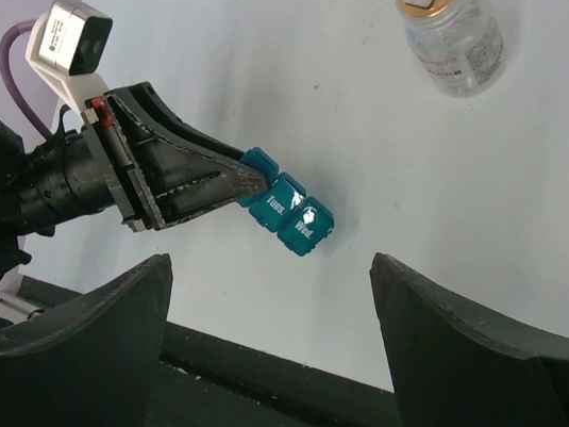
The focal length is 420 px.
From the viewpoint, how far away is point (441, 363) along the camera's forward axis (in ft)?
0.294

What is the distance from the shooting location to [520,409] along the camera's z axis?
0.201ft

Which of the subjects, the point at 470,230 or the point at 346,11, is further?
the point at 346,11

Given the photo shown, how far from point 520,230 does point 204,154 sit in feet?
0.679

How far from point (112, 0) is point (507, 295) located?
72.7 cm

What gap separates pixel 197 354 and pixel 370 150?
254 mm

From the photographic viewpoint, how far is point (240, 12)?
0.472 meters

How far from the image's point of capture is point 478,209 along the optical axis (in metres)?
0.279

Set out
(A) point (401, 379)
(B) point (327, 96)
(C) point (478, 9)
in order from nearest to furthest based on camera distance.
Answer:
(A) point (401, 379) → (C) point (478, 9) → (B) point (327, 96)

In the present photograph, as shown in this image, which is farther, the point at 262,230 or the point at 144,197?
the point at 262,230

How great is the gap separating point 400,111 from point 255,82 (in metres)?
0.170

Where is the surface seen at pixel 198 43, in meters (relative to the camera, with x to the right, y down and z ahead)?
(-0.106, -0.210, 0.510)

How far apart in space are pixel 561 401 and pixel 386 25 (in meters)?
0.352

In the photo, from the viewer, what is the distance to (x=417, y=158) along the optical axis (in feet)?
1.021

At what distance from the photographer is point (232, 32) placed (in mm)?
474

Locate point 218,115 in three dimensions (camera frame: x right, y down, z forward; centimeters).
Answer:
(-7.3, -10.8, 45.9)

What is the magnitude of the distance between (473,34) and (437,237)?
0.131 m

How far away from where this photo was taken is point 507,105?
0.920ft

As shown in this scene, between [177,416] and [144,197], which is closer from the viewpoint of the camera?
[144,197]

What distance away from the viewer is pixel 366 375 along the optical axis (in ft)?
0.990

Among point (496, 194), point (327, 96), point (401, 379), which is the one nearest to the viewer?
point (401, 379)

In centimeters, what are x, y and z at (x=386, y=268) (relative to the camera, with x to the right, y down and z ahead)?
(3.3, 1.8, 13.4)

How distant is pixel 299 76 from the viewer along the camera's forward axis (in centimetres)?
39.9
